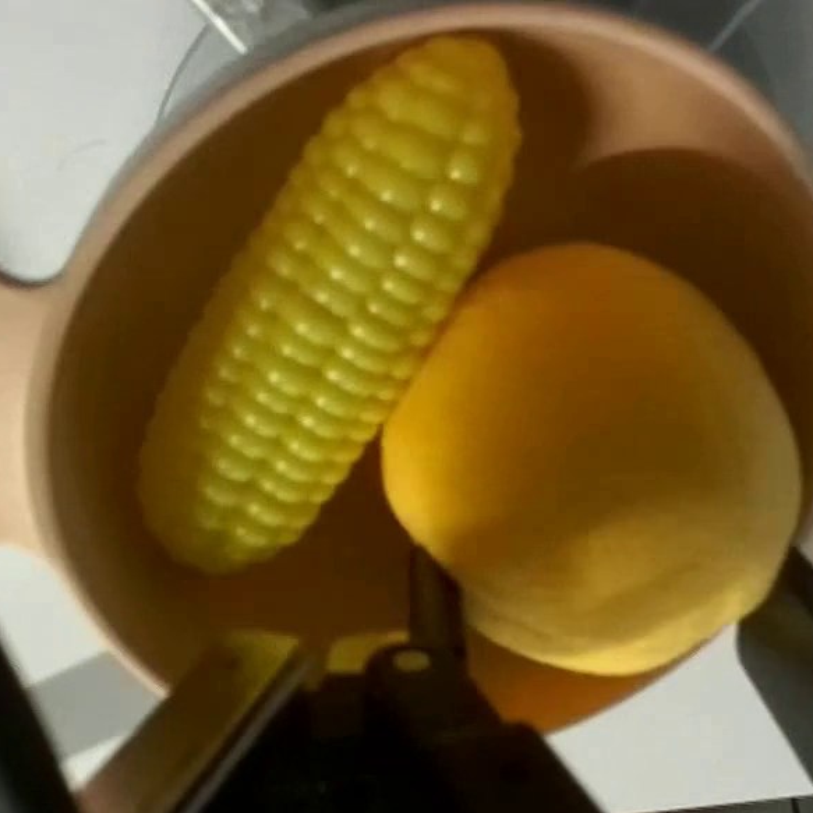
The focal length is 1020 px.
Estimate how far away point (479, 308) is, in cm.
15.1
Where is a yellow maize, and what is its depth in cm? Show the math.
Position in the image: (349, 274)
Endpoints: (244, 248), (422, 355)
Size in the image = sqrt((422 - 244)^2 + (355 - 248)^2) = 208 px
True size ≈ 3.1 cm
Depth = focal length * true size / size in the image = 1020 * 3.1 / 208 = 15.2 cm
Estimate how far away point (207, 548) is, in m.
0.176
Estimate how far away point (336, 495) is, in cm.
19.2
